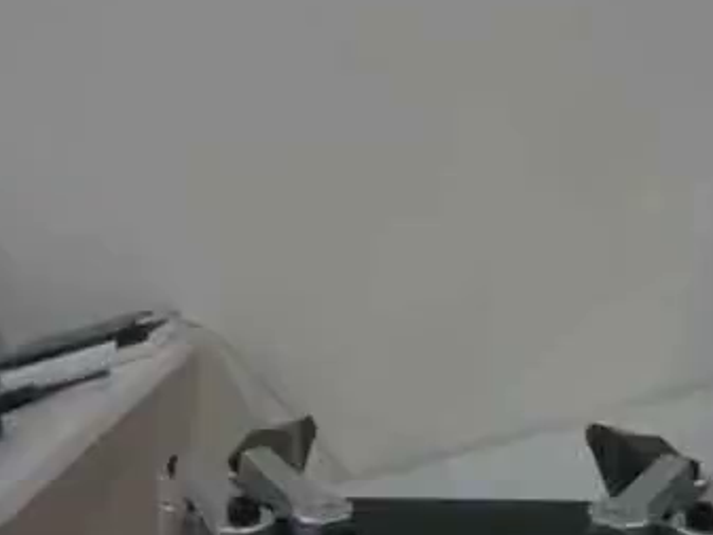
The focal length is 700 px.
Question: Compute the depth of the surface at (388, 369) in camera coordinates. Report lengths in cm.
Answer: 73.4 centimetres

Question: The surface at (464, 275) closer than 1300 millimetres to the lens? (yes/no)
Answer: yes

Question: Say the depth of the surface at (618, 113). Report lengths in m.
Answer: 0.624 metres

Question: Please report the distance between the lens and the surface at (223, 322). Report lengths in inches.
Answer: 29.8 inches

